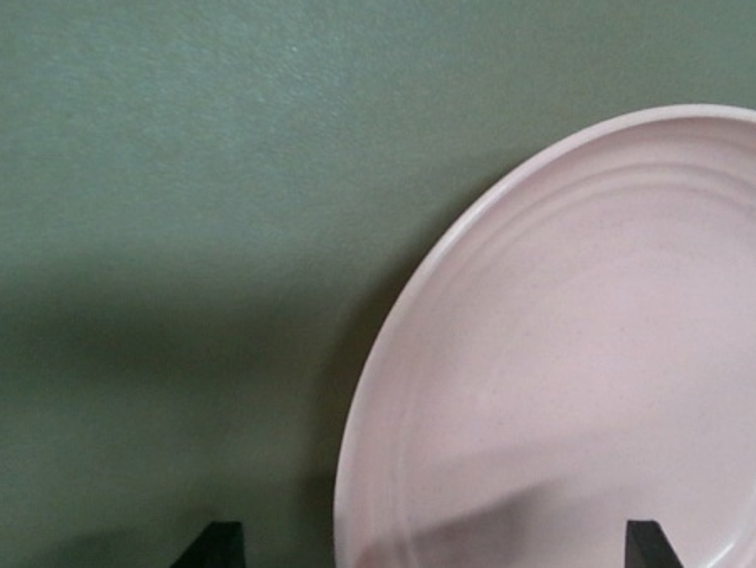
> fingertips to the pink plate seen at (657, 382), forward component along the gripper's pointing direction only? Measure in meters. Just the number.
0.036
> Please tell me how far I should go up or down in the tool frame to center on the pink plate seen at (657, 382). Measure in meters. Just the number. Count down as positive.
-0.031
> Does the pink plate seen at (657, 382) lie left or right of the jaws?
right
